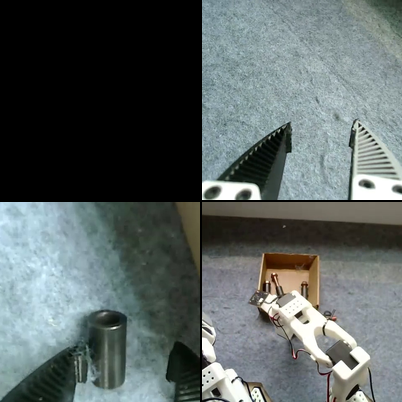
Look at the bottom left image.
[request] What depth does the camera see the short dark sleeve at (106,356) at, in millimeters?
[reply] 110 mm
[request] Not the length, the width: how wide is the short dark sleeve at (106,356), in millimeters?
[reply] 16 mm
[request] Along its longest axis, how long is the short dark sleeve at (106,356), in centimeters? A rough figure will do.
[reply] 4 cm
